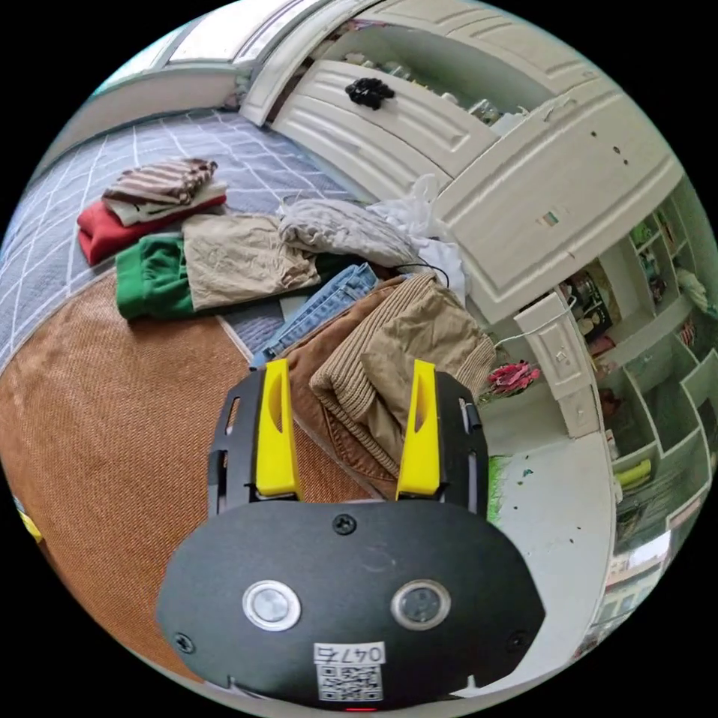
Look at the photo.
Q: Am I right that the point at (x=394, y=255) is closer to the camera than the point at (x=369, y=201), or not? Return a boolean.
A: True
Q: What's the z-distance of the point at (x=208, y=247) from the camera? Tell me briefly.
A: Somewhere near 30.9 cm.
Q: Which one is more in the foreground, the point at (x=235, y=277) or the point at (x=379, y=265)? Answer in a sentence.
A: The point at (x=235, y=277) is closer to the camera.
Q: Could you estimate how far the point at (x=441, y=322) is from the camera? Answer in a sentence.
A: The point at (x=441, y=322) sits about 39.3 cm away.
